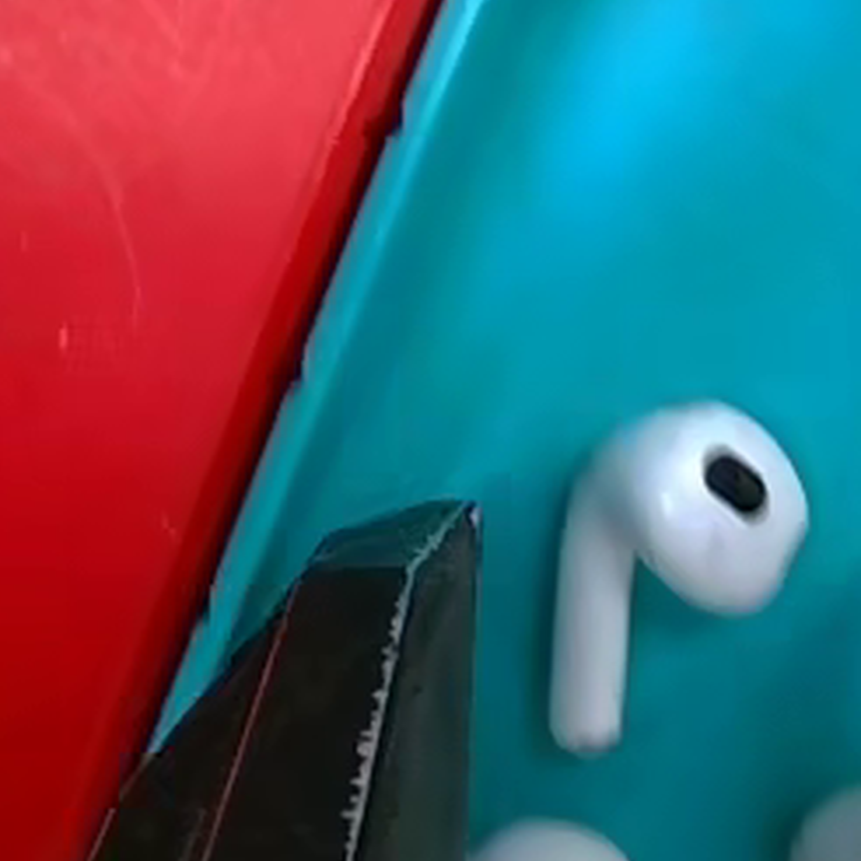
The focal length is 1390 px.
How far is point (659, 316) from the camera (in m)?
0.111
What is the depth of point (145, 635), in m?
0.109
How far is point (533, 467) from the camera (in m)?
0.112
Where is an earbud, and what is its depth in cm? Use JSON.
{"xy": [656, 533], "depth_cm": 10.2}
